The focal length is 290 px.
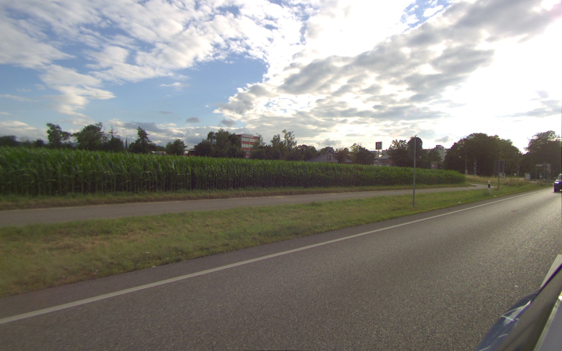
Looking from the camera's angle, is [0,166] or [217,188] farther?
[217,188]

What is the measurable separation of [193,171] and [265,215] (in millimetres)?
6729

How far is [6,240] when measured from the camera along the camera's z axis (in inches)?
254

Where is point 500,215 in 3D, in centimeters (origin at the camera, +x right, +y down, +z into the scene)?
(794, 150, 1036)

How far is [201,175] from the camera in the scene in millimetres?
15013

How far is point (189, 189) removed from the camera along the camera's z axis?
1557 centimetres

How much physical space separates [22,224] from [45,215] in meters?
1.44

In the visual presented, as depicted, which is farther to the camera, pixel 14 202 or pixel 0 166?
pixel 0 166

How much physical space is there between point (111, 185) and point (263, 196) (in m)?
7.40

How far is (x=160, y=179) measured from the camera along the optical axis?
45.2 feet

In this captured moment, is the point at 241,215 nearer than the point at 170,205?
Yes

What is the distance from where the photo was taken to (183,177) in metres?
14.4

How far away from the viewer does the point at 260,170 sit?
694 inches

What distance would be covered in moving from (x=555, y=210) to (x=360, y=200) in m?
7.91

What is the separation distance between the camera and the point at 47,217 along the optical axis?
8.67m

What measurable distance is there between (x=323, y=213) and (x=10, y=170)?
11553 millimetres

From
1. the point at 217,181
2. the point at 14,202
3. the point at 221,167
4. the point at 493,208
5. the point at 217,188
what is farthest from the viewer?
the point at 217,181

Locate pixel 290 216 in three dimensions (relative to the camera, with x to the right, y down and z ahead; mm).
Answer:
(475, 1533, 10383)

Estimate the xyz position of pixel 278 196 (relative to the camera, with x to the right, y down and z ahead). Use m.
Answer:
(0.10, 1.33, 16.46)

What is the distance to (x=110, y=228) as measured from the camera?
759 centimetres

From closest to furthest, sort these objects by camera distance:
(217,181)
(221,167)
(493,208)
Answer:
1. (493,208)
2. (221,167)
3. (217,181)

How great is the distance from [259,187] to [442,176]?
94.7 feet

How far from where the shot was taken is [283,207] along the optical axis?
1206cm
